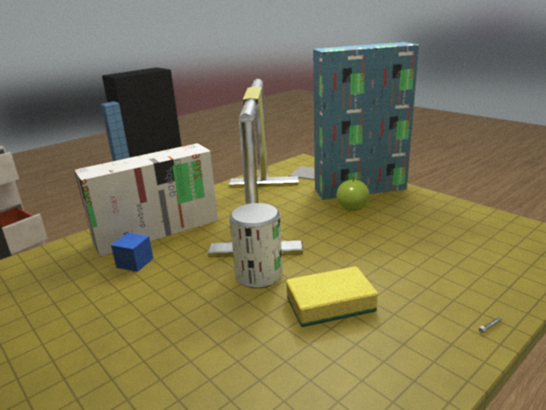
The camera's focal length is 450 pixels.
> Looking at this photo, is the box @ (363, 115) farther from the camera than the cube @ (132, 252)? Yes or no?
Yes.
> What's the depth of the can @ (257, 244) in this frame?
63.0 centimetres.
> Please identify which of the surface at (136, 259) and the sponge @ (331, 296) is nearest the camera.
The sponge @ (331, 296).
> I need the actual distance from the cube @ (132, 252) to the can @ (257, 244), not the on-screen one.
21.6 centimetres.
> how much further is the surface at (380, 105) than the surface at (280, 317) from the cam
27.6 centimetres.
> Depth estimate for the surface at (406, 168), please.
94.8 centimetres.
